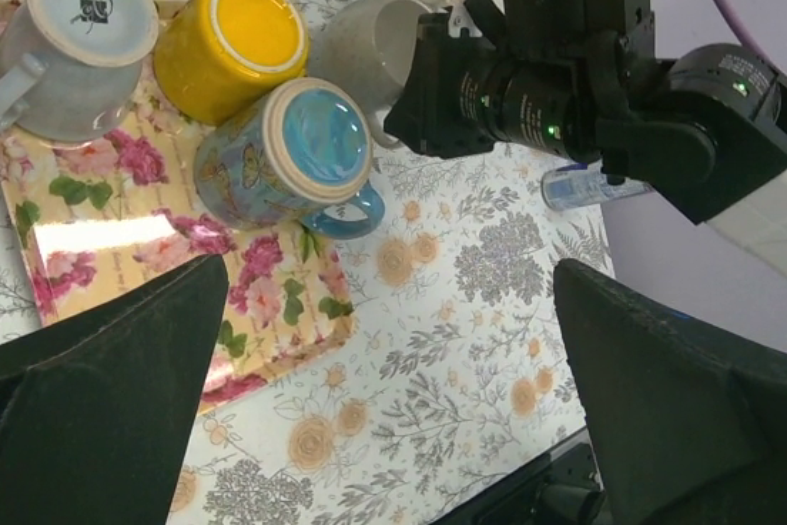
Should the camera swing right or left to bring the floral tray seen at 109,214 toward the centre of the view? left
If you push the white mug seen at 64,64 sideways from its right side, as seen from the camera, does it move toward the gripper or away from the gripper? away from the gripper
A speaker who always confuses left and right asks for 'the right one' of the white mug seen at 64,64 and the yellow mug seen at 238,40 in this picture. Which do they actually want, the yellow mug seen at 238,40 or the white mug seen at 64,64? the white mug
